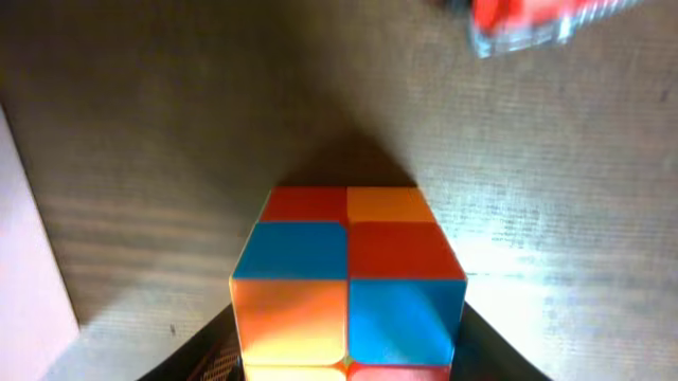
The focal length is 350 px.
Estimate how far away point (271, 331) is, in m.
0.076
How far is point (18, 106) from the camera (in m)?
0.107
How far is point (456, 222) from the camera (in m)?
0.122
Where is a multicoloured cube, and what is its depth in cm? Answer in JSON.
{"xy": [350, 278], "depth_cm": 7.1}
